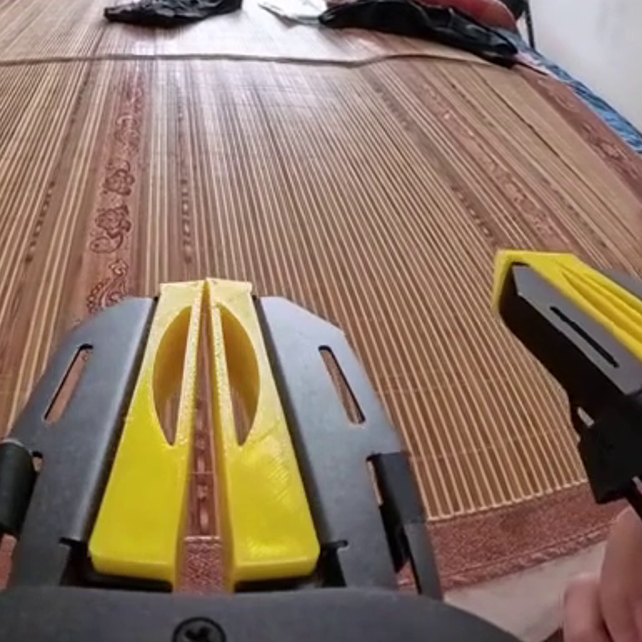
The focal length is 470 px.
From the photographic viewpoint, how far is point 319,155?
1.173 meters

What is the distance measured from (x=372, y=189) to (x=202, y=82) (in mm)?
722

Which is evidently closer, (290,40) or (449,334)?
(449,334)

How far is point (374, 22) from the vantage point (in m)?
1.927

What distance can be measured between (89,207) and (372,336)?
2.092ft

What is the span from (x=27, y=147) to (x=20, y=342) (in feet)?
2.141

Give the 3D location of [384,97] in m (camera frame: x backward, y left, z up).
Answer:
(-1.492, -0.241, 0.738)

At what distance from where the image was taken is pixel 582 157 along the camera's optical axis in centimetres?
145.9

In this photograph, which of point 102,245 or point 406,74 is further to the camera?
point 406,74

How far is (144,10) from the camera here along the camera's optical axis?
1.734m

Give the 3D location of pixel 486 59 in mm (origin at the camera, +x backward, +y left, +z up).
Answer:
(-1870, -789, 1115)

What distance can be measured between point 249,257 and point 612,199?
114.6cm

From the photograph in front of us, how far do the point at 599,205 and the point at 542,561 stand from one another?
1.032m

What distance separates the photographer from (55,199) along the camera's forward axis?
35.05 inches

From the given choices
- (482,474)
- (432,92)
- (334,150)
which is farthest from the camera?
(432,92)

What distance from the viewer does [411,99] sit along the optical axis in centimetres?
148.9

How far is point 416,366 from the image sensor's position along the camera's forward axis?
0.795 m

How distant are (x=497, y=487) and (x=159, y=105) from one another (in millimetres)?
1267

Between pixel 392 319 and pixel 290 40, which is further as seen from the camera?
pixel 290 40

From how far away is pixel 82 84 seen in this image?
49.73 inches

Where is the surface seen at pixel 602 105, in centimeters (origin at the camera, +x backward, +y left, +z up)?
(-188.9, -135.9, 92.6)

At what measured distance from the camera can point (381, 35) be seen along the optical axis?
6.200 feet

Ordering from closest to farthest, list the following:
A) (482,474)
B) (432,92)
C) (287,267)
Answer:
(482,474) < (287,267) < (432,92)
